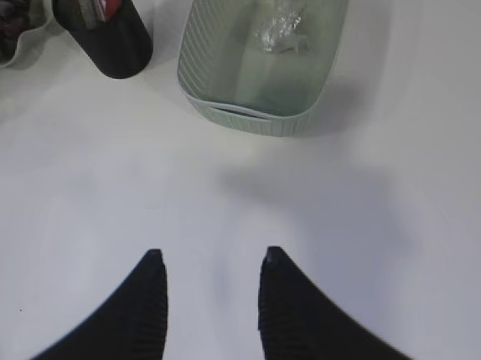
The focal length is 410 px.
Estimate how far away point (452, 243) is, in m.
0.41
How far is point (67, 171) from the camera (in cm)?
50.1
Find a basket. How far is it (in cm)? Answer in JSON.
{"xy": [247, 89], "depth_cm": 49.2}
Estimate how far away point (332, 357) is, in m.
0.07
